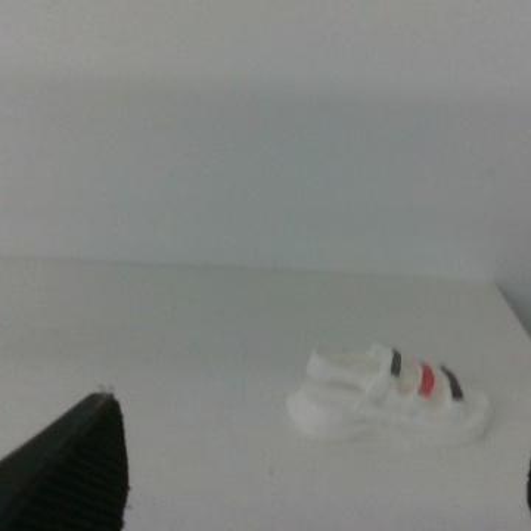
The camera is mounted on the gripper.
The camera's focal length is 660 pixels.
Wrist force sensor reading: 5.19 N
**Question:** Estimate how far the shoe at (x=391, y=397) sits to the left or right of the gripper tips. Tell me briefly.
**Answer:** Around 2 inches to the right.

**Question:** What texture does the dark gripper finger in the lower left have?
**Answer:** Fine parallel ridges

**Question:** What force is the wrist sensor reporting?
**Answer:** The wrist sensor is reporting a force of 5.19 N.

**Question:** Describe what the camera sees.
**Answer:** A white shoe with dark and red bands sits on a plain white surface, with a pale wall behind it. Dark gripper parts show at the lower left and right edges. The picture is slightly hazy, and nothing else is on the surface.

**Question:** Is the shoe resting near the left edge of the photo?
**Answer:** No, it's right of center.

